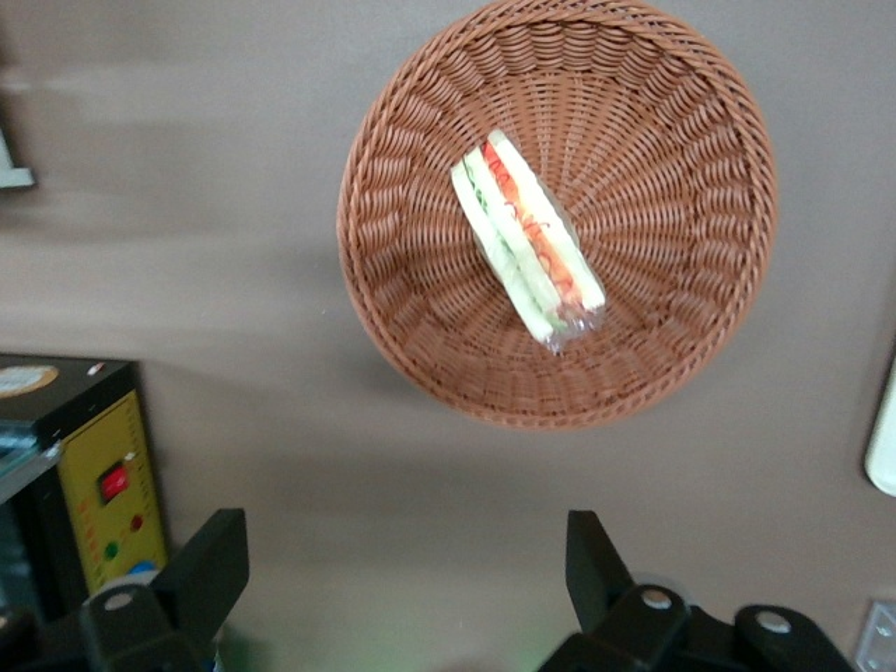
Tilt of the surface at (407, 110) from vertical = 28 deg
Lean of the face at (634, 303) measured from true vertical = 87 deg
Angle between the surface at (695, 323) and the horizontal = 62 deg
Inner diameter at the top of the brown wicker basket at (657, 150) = 27.3 cm
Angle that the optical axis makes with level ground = 70 deg
